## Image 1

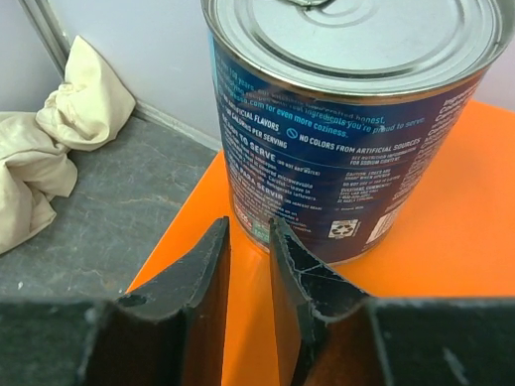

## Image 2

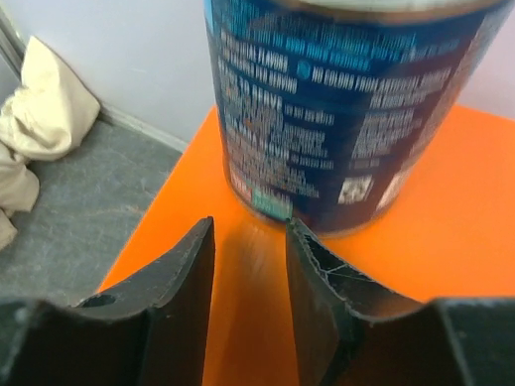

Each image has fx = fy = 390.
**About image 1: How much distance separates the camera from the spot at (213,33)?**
99 mm.

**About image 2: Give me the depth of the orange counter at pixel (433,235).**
169 mm.

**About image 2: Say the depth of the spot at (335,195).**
131 mm.

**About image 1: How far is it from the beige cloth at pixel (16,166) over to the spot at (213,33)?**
531 mm.

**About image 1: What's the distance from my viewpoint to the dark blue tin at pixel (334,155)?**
109 mm.

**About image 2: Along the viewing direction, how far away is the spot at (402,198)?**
178 mm.

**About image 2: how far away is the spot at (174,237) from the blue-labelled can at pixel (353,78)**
108 mm.

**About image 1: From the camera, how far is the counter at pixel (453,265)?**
179 mm.

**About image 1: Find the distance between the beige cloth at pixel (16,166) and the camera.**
523 mm.

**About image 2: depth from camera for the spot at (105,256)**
531 mm.

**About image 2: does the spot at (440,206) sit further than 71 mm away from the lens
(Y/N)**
Y.

